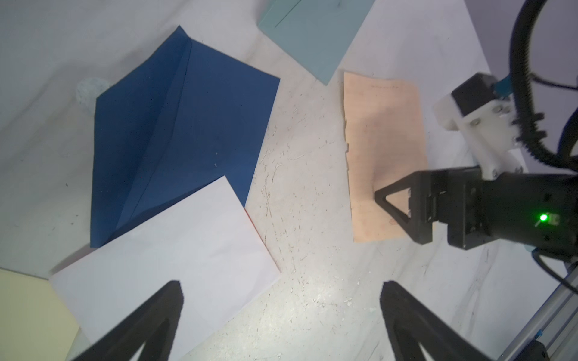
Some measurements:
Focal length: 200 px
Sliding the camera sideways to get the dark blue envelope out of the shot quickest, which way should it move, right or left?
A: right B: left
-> A
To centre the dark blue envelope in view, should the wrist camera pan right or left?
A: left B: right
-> A
